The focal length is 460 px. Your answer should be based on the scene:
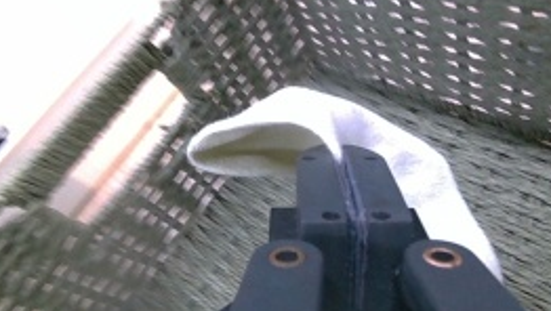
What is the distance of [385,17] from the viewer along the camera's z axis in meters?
0.227

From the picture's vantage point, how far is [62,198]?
323 mm

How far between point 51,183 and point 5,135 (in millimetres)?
160

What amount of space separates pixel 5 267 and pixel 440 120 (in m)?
0.225

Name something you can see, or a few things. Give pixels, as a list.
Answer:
- fabric (314, 129)

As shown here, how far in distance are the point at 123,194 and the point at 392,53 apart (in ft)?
0.528

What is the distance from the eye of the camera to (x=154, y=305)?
263mm

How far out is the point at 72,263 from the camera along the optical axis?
226 millimetres

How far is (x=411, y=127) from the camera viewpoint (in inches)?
10.11

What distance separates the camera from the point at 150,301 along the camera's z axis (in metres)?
0.266

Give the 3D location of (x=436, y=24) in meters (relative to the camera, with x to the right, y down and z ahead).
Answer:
(0.075, -0.061, 0.208)

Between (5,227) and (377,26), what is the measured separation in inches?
7.80

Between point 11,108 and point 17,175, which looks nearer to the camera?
point 17,175

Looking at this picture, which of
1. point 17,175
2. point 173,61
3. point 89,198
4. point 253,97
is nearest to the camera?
point 17,175

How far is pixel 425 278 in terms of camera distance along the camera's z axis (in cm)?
6.6

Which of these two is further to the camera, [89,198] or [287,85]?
[89,198]

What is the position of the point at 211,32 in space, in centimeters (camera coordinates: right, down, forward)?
(-3.2, -6.3, 23.4)

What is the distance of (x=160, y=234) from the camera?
26.3cm
